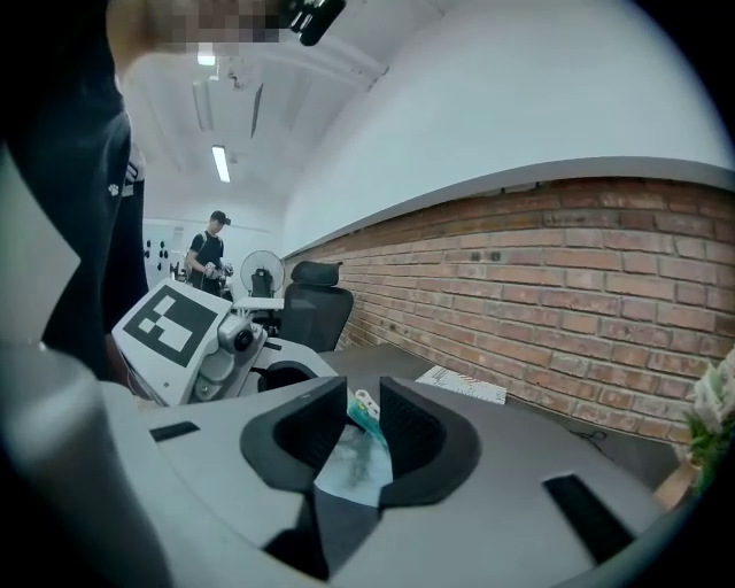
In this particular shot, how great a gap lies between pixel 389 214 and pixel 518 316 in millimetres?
680

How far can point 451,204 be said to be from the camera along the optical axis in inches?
24.09

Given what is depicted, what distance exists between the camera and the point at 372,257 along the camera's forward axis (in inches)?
40.57

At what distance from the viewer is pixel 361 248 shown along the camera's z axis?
1.13 m

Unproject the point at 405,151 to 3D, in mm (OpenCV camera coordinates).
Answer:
(167, -615, 616)

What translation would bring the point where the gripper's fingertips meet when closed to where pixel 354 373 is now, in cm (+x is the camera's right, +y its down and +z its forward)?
(-3.7, 21.7, 43.8)

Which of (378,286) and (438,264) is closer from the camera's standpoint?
(438,264)

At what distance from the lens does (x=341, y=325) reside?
0.91 meters

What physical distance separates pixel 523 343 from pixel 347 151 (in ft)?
4.82

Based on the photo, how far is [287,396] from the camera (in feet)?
0.24

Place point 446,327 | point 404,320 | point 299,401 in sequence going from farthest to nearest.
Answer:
point 404,320, point 446,327, point 299,401

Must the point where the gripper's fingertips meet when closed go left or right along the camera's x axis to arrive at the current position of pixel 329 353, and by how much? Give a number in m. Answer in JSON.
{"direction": "left", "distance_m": 0.153}

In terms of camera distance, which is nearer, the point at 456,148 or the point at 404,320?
the point at 456,148

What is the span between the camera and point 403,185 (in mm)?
645

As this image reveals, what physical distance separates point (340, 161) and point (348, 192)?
374 millimetres

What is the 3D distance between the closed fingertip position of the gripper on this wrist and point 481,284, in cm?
59.7

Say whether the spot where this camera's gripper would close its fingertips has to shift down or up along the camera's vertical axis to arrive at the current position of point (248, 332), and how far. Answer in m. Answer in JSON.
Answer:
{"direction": "up", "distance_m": 0.021}

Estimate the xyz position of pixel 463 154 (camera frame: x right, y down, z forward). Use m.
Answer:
(0.308, -0.446, 0.426)

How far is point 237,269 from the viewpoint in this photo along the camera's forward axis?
330.6cm

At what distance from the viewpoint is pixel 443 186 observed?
50.1 centimetres

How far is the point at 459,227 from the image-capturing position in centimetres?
59.3

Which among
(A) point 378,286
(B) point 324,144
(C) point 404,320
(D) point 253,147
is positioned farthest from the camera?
(D) point 253,147

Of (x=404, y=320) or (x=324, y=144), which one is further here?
(x=324, y=144)

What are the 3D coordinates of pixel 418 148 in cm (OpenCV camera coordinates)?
(20.6, -58.3, 56.4)

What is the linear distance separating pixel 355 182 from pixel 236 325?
108.6 centimetres

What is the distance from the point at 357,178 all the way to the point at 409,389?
3.662 feet

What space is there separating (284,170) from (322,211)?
8.072ft
